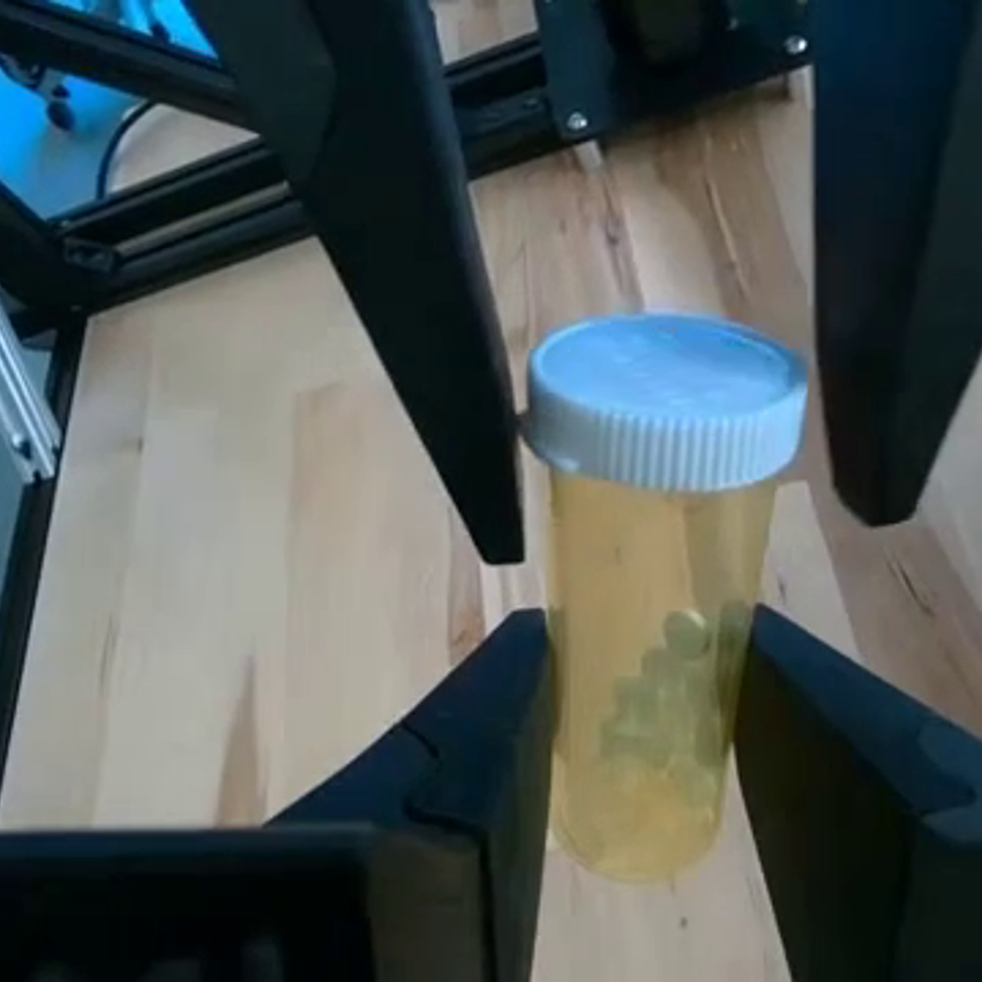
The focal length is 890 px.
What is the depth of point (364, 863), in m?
0.04
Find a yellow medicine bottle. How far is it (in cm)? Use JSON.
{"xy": [664, 394], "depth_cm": 7.8}
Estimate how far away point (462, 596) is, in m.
0.35
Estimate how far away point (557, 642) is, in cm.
9.4
